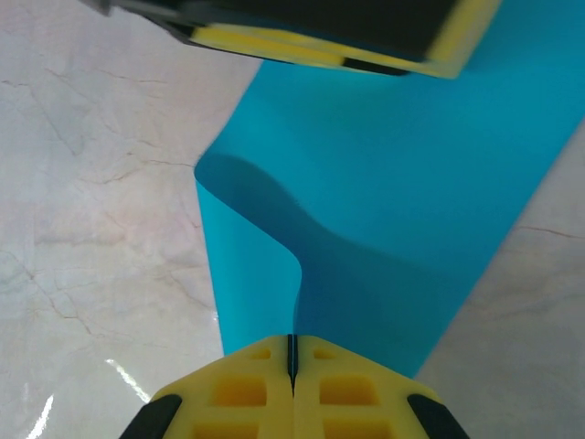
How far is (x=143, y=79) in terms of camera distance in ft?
0.504

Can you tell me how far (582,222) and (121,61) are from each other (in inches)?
7.07

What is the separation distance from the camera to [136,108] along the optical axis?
0.507 feet

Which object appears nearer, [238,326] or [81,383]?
[238,326]

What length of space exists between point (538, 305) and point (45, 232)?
0.206 meters

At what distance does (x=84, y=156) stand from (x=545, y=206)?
18.1 centimetres

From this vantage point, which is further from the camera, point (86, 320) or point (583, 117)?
point (86, 320)

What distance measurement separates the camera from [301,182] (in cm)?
11.8

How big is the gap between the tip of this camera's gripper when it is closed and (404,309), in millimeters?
34

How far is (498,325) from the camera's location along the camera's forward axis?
92 millimetres

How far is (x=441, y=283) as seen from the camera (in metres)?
0.098

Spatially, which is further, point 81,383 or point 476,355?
point 81,383

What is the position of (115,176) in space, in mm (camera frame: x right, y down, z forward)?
(-76, -19, 158)

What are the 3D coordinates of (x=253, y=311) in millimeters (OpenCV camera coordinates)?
(-12, 31, 122)

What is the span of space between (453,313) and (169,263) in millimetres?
102

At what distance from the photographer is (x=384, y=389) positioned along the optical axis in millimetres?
64

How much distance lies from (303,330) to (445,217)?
2.18 inches

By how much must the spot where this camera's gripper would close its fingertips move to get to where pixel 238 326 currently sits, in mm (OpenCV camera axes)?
(-19, 2, 31)

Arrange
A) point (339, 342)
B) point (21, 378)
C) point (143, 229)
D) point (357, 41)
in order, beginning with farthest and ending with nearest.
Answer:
point (21, 378) → point (143, 229) → point (339, 342) → point (357, 41)

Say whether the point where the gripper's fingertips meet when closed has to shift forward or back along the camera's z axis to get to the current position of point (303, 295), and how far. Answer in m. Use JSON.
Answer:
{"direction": "forward", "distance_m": 0.023}

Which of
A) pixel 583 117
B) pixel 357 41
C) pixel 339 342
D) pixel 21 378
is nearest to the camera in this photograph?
pixel 357 41

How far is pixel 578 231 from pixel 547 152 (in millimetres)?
21

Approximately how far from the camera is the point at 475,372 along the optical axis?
9.3cm

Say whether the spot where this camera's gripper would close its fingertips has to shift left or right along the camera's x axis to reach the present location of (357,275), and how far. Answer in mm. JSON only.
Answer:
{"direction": "right", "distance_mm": 20}

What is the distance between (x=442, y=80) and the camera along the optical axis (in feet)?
0.329

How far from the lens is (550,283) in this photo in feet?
0.286

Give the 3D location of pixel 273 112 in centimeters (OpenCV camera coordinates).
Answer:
(-0.5, -3.7, 12.4)
